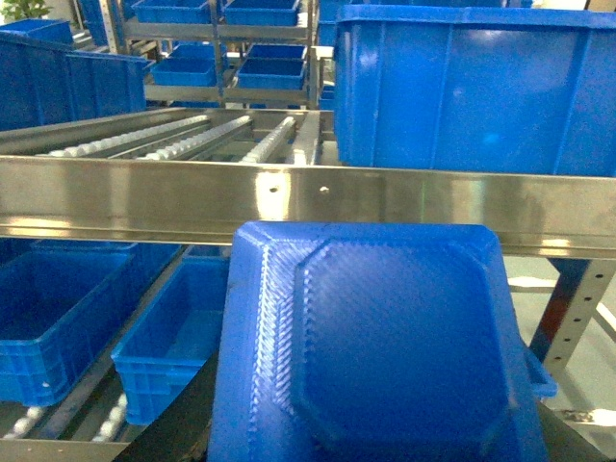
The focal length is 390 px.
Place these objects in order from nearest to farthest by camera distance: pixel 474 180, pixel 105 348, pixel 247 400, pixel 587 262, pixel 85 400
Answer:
pixel 247 400, pixel 474 180, pixel 587 262, pixel 85 400, pixel 105 348

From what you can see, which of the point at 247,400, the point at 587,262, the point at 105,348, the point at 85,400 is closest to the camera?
the point at 247,400

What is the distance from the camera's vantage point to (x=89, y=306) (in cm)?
88.9

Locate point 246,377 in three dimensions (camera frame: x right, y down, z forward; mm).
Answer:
(-12, 23, 65)

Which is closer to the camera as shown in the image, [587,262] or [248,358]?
[248,358]

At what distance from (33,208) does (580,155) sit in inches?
24.28

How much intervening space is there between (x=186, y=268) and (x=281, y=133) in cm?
44.3

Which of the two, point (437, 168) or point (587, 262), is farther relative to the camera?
point (587, 262)

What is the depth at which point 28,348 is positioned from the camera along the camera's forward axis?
72.6 centimetres

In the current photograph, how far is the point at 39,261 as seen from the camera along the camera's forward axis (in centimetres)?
108.5

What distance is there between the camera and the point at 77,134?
2.510 feet

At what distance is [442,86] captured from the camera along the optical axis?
0.387 meters

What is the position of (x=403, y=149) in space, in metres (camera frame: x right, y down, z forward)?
(0.093, -0.099, 0.418)

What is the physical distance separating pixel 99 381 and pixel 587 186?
37.07 inches

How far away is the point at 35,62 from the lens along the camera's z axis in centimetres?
74.6

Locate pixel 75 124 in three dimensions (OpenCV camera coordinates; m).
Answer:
(-0.480, -0.232, 0.768)

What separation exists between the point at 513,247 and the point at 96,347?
921 millimetres

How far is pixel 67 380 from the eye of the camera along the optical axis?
0.816m

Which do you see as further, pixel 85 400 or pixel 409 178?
pixel 85 400

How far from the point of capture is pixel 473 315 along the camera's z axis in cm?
6.3

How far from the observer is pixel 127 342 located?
74.6 cm

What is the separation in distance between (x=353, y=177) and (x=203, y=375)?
1.168 feet

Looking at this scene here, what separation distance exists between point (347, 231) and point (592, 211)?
46.7 cm
